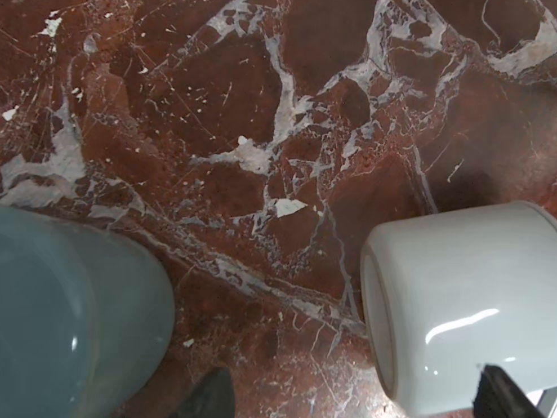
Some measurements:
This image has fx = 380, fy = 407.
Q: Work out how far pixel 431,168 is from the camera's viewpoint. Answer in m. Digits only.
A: 0.210
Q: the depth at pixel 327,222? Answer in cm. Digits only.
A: 20.9
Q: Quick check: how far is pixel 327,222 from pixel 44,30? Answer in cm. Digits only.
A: 18.5
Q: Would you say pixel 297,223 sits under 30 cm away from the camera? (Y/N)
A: Y.
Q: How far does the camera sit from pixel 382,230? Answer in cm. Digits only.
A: 15.4
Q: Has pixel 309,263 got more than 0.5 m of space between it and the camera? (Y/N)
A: N.
